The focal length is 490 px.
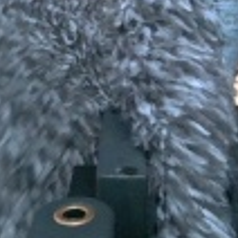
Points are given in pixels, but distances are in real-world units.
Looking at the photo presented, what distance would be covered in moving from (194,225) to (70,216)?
21mm

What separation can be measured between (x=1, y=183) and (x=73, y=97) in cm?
2.9

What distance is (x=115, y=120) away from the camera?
0.338 feet

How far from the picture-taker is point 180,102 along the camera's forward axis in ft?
0.308

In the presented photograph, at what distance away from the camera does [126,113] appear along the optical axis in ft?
0.333

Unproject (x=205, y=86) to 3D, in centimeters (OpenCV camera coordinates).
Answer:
(1.7, -0.6, 9.6)

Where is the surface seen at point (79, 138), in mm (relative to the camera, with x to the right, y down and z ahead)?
(-10, 5, 123)

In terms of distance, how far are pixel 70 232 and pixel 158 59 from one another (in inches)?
1.69

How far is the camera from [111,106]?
0.110 metres

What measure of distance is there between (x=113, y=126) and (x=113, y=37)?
0.024 meters

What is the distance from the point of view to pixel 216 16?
0.104 metres

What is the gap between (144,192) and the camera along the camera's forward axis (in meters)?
0.084

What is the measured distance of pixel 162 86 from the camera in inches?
3.82

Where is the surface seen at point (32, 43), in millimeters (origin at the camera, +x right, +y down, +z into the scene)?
(-25, -22, 145)

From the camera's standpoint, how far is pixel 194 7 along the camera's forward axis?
0.342 ft

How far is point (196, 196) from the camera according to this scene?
0.083 m

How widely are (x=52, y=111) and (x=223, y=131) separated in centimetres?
5.3
